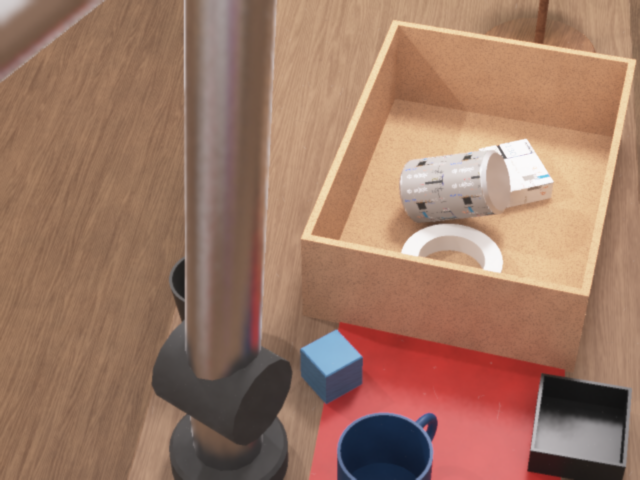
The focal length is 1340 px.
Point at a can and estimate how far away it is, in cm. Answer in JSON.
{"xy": [455, 186], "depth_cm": 150.4}
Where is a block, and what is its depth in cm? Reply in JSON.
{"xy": [331, 366], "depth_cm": 136.9}
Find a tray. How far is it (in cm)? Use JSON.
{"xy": [580, 429], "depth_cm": 136.5}
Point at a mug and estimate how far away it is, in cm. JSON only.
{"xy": [387, 448], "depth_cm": 131.8}
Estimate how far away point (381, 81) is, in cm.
162.8
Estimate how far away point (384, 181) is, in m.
1.63
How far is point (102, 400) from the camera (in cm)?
225.0
